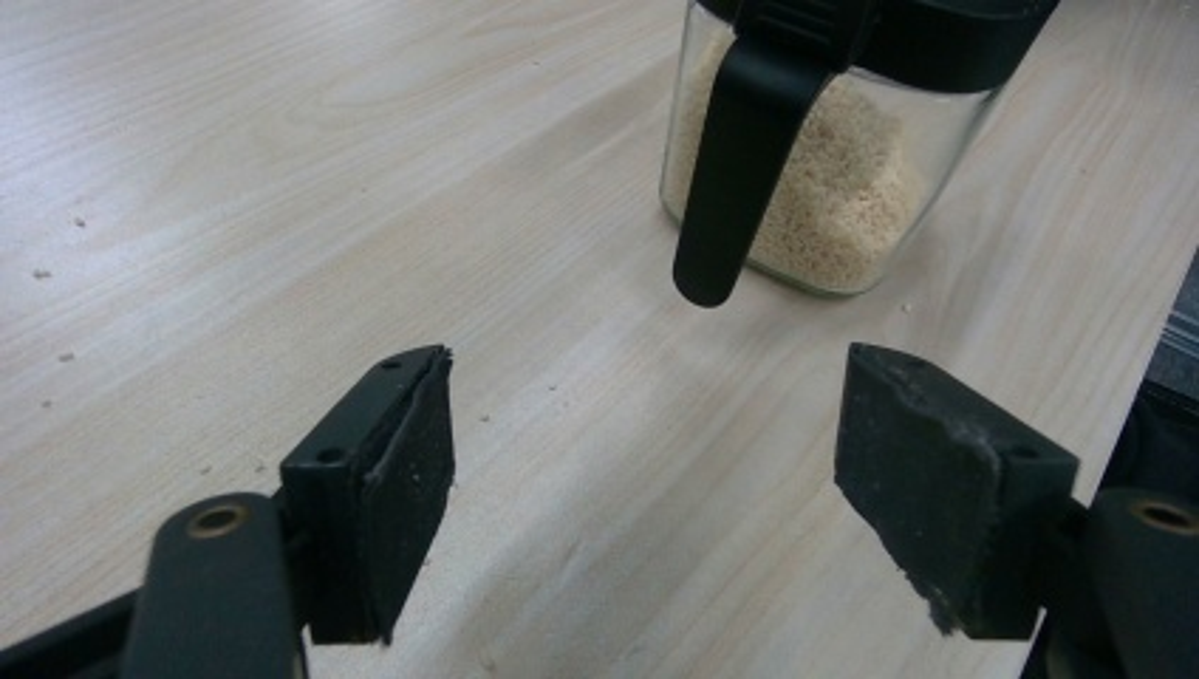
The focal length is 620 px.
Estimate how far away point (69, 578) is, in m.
0.123
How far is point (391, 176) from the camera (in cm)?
19.9
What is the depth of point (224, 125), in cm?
21.1
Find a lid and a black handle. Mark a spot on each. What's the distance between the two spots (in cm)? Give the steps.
Lid: at (945, 46), depth ≈ 11.2 cm
Black handle: at (801, 35), depth ≈ 11.0 cm
Gap in the image plane ≈ 2.7 cm
Depth gap = 11.2 - 11.0 = 0.2 cm
Distance = √(gap in the image plane² + depth gap²) = √(2.7² + 0.2²) = 2.7 cm
